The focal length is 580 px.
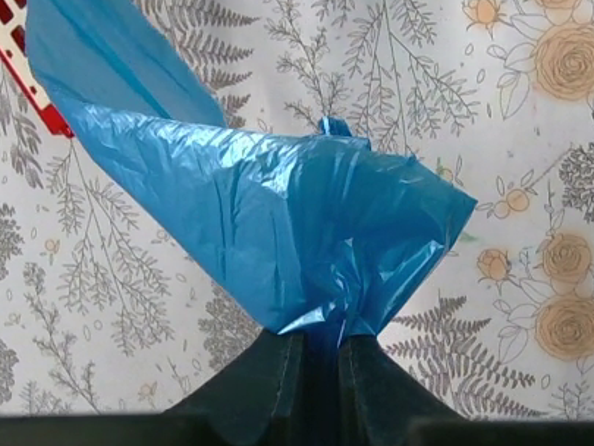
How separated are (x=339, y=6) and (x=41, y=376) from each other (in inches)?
12.70

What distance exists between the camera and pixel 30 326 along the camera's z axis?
411 millimetres

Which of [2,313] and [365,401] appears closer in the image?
[365,401]

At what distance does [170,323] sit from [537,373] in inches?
9.14

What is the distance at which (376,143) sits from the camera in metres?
0.329

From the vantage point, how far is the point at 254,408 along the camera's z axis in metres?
0.078

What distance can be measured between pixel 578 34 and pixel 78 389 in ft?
1.275

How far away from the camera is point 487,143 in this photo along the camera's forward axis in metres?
0.314

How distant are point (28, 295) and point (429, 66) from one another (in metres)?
0.306

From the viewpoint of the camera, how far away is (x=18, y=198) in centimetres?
39.6

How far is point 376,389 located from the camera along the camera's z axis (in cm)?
8.6

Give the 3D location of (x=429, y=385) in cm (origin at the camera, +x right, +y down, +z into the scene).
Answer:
(8.1, 9.9, 34.5)

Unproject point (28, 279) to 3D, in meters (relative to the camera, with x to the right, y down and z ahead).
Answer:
(-0.185, 0.039, 0.405)

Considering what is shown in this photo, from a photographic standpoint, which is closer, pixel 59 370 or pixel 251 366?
pixel 251 366

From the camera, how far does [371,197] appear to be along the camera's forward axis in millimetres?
115

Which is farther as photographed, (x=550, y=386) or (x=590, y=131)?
(x=550, y=386)

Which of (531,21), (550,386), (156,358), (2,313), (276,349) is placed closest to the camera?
(276,349)

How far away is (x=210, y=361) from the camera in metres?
0.380

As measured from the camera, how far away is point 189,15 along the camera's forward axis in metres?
0.345

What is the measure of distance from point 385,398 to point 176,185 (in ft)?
0.208

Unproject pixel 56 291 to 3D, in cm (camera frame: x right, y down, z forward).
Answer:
(-16.4, 4.7, 40.1)

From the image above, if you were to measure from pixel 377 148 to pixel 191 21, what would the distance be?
133 mm

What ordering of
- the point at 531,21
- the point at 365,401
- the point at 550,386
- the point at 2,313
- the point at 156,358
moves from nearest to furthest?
the point at 365,401 → the point at 531,21 → the point at 550,386 → the point at 156,358 → the point at 2,313
